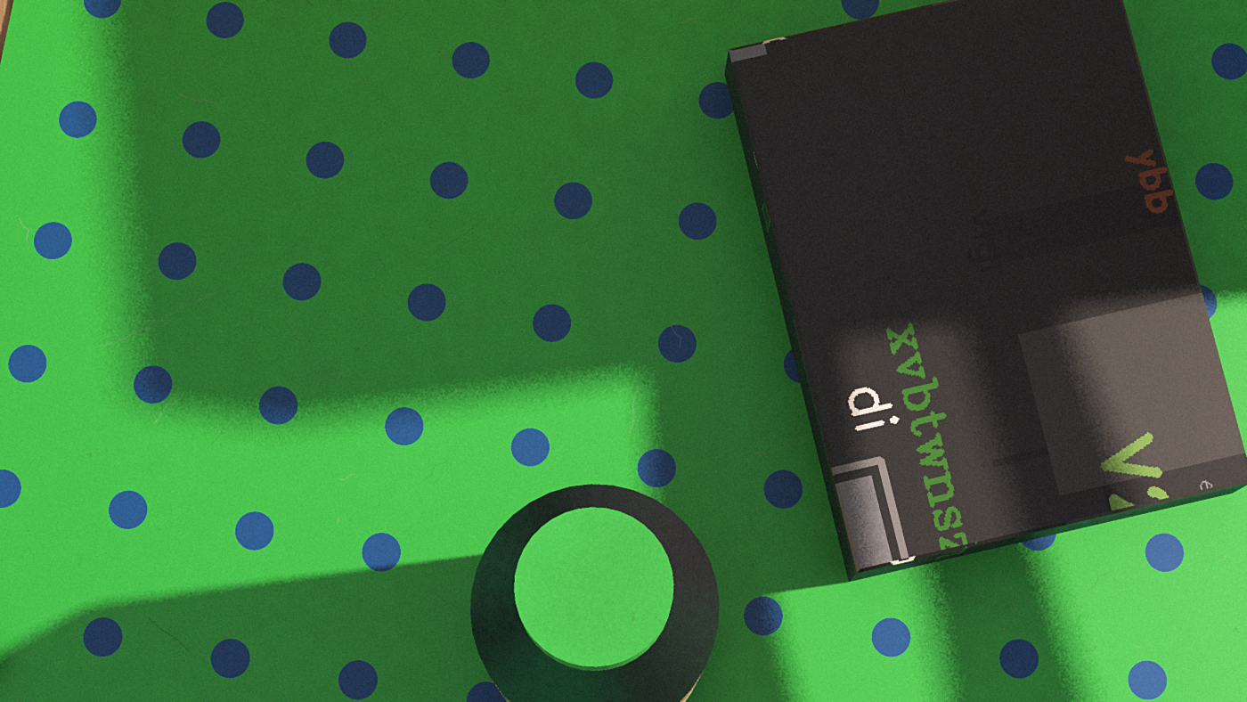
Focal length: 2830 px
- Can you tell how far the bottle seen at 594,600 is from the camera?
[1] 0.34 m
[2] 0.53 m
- 2
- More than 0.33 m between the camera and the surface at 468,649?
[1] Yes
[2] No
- 1
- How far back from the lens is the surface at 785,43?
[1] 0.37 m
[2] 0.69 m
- 2
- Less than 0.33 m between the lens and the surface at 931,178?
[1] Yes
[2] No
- 2
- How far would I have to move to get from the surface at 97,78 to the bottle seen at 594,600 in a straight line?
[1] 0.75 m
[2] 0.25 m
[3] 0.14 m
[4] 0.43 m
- 2
